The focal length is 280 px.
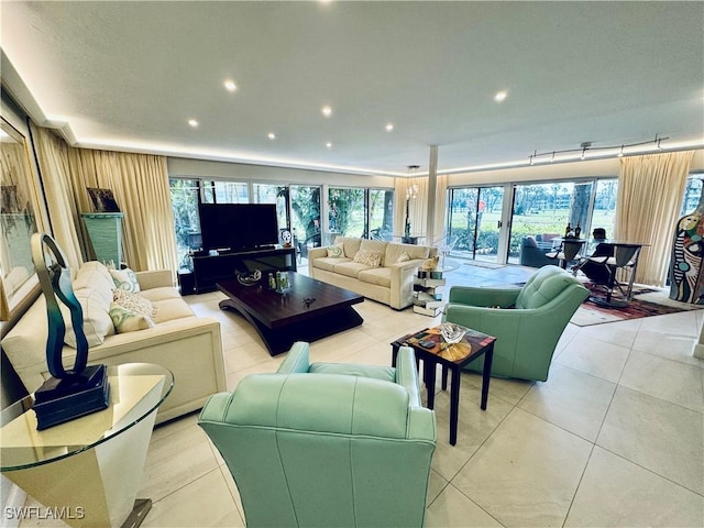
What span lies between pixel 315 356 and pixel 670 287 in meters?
5.78

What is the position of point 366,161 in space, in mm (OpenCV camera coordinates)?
(334, -2316, 6219)

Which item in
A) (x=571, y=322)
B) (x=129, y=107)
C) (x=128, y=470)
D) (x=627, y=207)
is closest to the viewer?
(x=128, y=470)

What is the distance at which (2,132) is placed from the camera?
1818 millimetres

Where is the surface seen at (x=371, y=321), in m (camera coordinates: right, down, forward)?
(0.24, 0.73, 3.50)

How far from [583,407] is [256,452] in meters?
2.29

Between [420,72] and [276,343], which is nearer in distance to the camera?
[420,72]

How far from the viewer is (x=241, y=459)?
0.86 meters

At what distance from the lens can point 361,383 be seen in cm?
81

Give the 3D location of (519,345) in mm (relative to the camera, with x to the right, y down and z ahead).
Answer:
(1286, 628, 2117)

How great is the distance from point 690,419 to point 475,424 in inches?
56.9

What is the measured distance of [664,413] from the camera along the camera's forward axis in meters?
1.91

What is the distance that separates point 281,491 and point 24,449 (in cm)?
91

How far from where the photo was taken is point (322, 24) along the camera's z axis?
1.63 m

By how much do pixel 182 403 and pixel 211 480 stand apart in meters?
0.60

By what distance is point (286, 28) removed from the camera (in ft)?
5.43

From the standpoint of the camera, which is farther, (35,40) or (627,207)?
(627,207)

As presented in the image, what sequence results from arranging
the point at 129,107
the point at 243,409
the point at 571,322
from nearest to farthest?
the point at 243,409, the point at 129,107, the point at 571,322

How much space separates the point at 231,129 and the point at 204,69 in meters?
1.60

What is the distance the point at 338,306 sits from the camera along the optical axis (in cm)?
298

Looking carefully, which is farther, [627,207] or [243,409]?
[627,207]

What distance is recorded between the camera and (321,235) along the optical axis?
7328 millimetres

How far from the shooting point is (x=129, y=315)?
1.83 m
